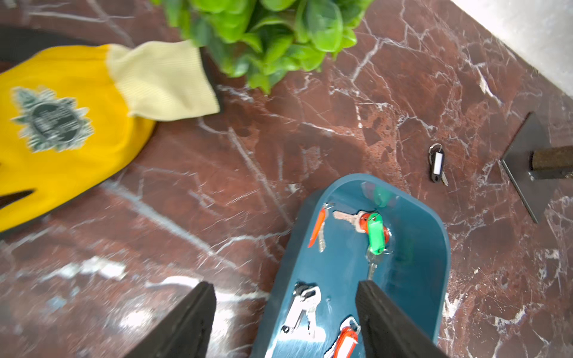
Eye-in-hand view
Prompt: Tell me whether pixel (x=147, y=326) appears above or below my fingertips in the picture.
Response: below

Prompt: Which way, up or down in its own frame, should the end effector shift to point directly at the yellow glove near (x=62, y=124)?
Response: up

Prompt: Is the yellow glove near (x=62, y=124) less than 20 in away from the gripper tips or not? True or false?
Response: true

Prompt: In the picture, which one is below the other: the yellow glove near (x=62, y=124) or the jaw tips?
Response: the jaw tips

